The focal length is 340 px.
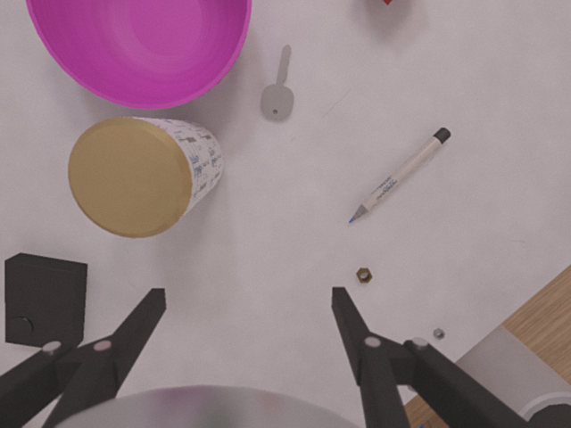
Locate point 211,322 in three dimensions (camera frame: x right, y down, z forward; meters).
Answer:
(-0.074, 0.108, 0.338)

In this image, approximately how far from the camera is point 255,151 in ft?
0.98

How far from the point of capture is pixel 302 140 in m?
0.30

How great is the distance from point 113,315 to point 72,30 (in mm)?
248

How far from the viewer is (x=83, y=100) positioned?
283 mm

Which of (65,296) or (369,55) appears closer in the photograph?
(369,55)

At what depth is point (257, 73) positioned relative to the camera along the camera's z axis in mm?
282

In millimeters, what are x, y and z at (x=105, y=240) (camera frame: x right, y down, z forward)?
(-166, 24, 314)

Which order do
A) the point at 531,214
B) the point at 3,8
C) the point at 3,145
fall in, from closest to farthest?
the point at 3,8 < the point at 3,145 < the point at 531,214

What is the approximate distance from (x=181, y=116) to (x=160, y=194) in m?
0.13

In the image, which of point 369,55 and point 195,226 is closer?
point 369,55

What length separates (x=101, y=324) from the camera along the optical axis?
335 millimetres

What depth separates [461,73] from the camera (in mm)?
286

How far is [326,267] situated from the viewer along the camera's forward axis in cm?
32.6

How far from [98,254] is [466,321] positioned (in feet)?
1.20

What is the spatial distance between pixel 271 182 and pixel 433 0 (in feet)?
0.64

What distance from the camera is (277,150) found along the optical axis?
0.30 metres
